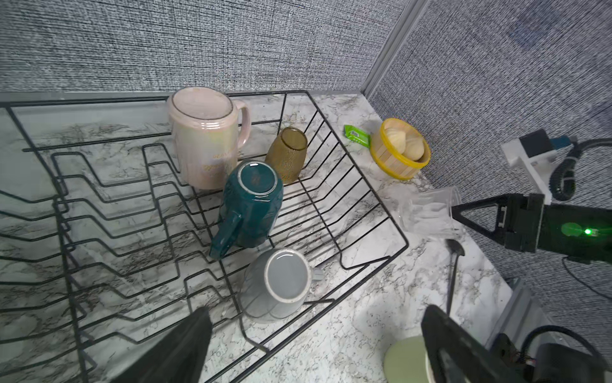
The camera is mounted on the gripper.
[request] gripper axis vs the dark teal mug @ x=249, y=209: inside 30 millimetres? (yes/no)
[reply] no
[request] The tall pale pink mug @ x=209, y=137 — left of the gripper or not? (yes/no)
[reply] yes
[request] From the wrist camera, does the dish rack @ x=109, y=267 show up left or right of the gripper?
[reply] left
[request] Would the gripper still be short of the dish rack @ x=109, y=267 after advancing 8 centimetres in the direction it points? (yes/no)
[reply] yes
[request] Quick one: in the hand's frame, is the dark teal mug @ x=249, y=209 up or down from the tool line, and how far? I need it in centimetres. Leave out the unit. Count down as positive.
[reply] 3.9
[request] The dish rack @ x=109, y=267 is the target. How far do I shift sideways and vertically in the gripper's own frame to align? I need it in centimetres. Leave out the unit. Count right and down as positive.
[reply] -25.5, 10.9
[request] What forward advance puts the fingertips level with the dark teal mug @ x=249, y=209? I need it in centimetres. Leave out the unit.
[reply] 15.3
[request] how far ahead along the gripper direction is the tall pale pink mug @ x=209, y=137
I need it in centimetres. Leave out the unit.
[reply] 20.9
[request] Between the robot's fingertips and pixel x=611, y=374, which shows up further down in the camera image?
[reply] pixel x=611, y=374
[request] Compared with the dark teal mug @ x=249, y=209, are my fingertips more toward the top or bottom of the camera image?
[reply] bottom
